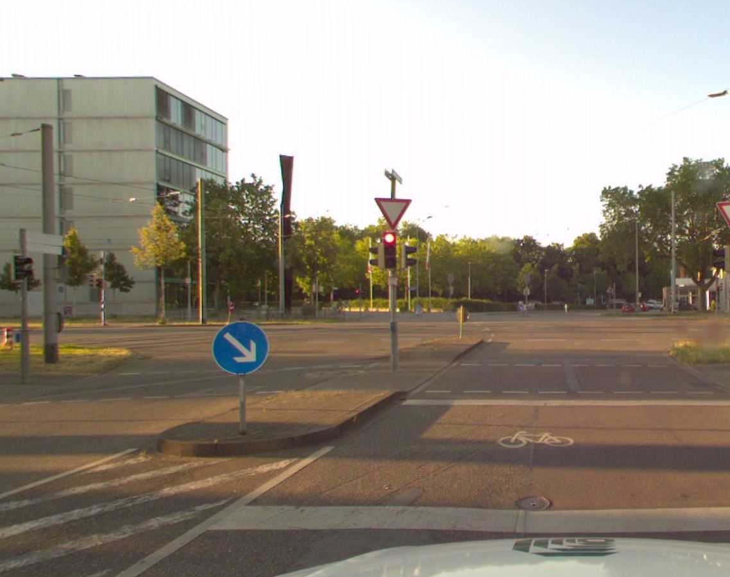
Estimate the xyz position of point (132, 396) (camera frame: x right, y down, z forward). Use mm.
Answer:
(-4092, 2030, 13616)

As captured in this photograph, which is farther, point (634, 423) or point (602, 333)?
point (602, 333)

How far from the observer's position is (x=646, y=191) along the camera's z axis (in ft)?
201

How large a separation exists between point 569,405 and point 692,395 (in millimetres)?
2545

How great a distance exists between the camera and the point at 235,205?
77.1 m

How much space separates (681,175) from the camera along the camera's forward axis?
5650 centimetres

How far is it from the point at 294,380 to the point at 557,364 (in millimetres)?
6364

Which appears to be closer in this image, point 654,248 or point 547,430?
point 547,430

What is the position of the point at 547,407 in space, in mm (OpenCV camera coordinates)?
(2758, 1799, 9124)

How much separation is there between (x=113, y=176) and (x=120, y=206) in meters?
3.42

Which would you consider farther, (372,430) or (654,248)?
(654,248)

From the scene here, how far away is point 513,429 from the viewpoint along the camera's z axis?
25.3 feet

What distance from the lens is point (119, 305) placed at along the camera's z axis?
7980cm

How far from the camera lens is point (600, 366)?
14.6 metres

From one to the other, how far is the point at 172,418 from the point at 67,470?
9.97 ft

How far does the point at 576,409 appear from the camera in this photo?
8844mm

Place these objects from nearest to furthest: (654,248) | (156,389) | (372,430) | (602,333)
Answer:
(372,430), (156,389), (602,333), (654,248)

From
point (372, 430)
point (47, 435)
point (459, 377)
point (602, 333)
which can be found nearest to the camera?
point (372, 430)

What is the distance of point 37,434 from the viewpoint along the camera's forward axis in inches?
386

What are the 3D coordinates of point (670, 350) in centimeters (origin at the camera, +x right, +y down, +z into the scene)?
(975, 197, 1834)

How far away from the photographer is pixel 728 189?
58.3 metres

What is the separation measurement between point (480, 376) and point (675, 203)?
53.2m

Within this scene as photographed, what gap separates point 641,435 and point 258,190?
80.9 meters
